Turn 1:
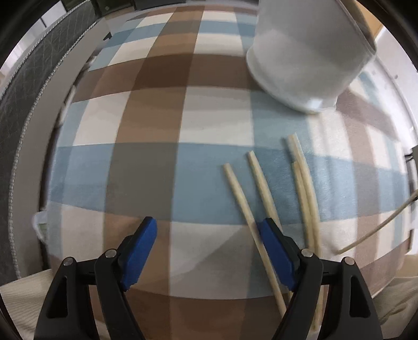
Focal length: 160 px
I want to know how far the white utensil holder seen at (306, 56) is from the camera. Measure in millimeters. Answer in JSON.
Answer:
{"result_mm": 80}
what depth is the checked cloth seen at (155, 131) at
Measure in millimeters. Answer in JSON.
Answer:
{"result_mm": 136}
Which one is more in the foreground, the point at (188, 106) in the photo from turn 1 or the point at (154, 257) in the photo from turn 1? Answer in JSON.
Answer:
{"result": "point at (154, 257) in the photo from turn 1"}
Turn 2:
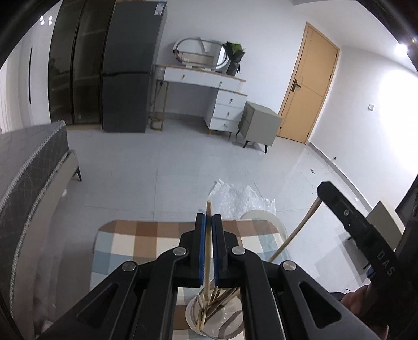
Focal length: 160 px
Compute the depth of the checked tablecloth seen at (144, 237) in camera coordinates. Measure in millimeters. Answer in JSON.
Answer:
{"result_mm": 393}
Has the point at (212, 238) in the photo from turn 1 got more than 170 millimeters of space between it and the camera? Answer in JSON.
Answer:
{"result": false}
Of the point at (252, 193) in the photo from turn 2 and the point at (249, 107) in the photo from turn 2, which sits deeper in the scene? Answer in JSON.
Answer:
{"result": "point at (249, 107) in the photo from turn 2"}
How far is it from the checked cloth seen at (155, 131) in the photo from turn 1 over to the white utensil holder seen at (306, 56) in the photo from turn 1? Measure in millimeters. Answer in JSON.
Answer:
{"result_mm": 137}
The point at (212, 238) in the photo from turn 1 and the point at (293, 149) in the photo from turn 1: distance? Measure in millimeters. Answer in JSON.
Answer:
{"result_mm": 104}
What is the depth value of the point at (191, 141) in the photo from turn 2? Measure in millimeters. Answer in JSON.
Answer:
{"result_mm": 1669}
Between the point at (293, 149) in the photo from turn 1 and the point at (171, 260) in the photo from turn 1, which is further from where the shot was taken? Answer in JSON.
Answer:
{"result": "point at (293, 149) in the photo from turn 1"}
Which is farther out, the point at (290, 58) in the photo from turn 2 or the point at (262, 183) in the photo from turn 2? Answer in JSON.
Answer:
{"result": "point at (290, 58) in the photo from turn 2"}
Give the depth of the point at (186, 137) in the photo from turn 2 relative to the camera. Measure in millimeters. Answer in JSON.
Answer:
{"result_mm": 1712}
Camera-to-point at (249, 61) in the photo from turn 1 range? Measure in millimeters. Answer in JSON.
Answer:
{"result_mm": 129}
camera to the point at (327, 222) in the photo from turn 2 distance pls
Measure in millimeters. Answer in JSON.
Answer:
{"result_mm": 1124}
